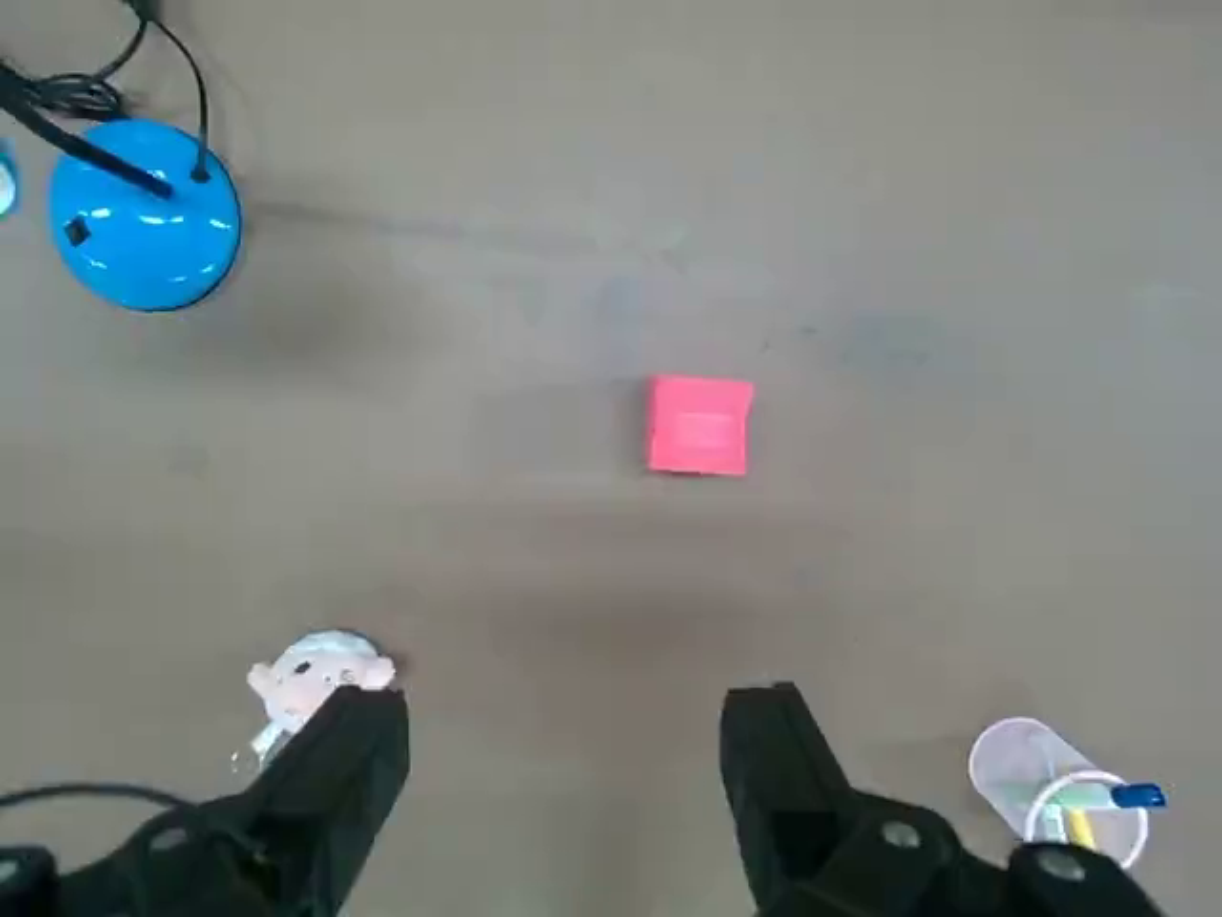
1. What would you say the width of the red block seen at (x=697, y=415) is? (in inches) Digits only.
2.4
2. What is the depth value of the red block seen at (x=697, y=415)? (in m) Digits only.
0.469
